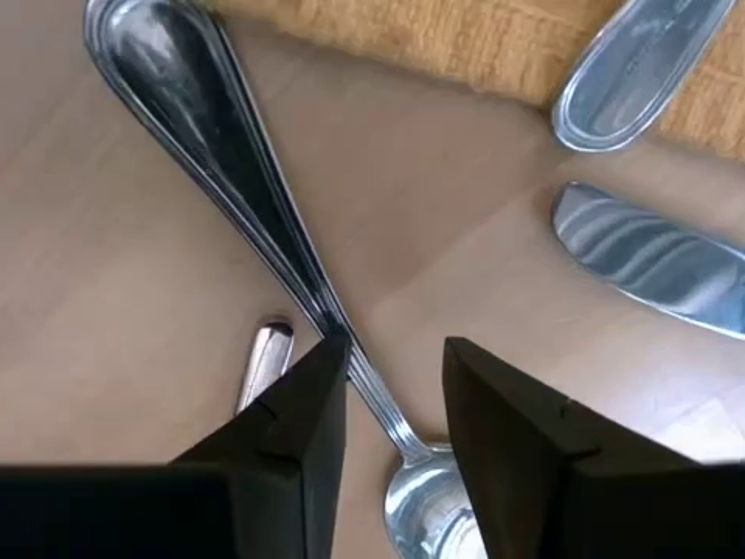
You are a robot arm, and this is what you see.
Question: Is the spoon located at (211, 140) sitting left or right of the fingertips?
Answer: left

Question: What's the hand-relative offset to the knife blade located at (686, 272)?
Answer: right 6.8 centimetres, up 1.7 centimetres, forward 1.1 centimetres

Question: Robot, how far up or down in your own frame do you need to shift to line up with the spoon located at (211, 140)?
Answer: up 4.7 centimetres

